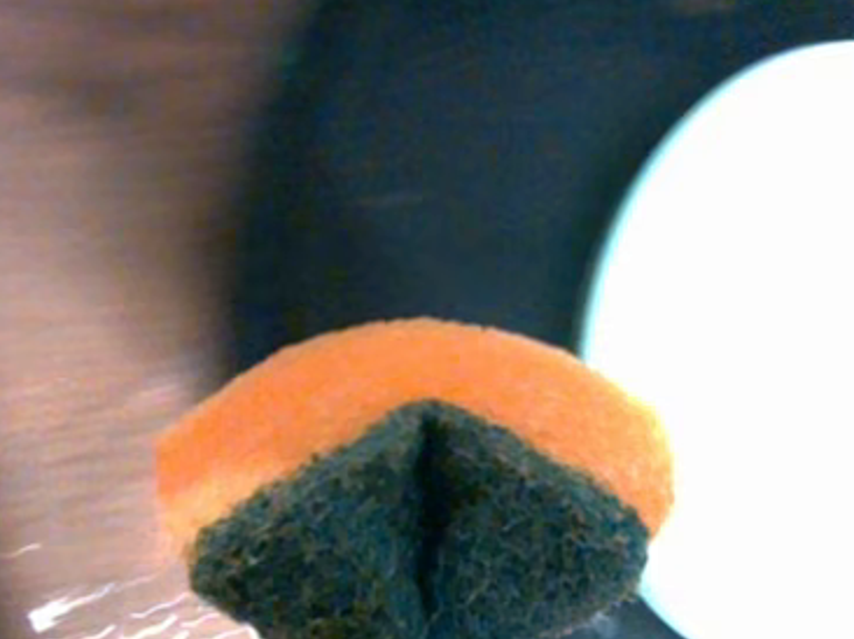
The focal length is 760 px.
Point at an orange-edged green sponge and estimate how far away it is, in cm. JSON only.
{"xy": [414, 481], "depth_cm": 7.3}
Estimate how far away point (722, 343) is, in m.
0.232
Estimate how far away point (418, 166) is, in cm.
19.7
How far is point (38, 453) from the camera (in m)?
0.178
